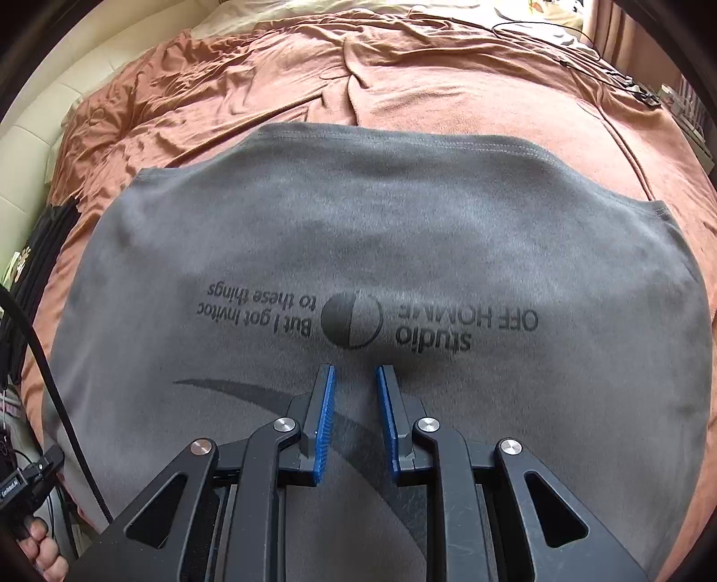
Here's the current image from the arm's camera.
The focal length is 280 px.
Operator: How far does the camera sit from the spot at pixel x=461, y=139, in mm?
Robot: Roughly 176 mm.
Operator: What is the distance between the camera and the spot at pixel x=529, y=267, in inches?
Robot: Roughly 5.2 in.
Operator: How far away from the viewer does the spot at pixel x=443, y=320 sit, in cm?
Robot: Roughly 12.6 cm.
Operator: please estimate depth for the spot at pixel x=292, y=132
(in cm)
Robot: Roughly 19.0 cm.
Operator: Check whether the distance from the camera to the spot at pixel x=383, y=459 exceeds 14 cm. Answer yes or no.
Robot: No.
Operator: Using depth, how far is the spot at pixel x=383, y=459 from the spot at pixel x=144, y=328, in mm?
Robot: Roughly 173 mm.
